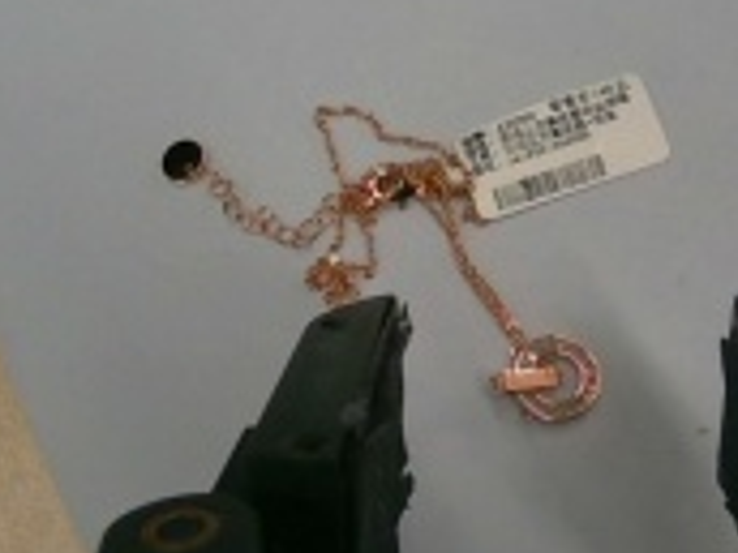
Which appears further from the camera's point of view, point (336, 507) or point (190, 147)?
point (190, 147)

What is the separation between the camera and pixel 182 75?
6.20 inches

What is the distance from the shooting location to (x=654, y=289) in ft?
0.43

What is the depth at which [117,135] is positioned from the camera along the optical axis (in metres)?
0.16

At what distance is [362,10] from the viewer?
0.504 feet

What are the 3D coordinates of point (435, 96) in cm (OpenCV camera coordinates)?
(1.1, -2.8, 14.7)

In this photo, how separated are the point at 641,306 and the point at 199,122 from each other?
0.08 meters

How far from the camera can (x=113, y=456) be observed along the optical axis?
144mm

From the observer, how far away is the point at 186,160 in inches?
6.03

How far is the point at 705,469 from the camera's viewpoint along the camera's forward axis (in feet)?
0.41

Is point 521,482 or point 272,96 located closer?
point 521,482

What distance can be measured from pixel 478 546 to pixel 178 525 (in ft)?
0.22

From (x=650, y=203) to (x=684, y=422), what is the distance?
3.3 cm

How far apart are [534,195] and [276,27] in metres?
0.05

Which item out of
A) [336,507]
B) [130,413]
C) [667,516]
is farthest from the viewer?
[130,413]

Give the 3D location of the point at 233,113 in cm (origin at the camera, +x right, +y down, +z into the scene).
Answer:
(-2.1, -2.6, 15.4)

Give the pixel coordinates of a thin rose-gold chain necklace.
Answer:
(551, 379)

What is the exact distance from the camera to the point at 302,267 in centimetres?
14.5
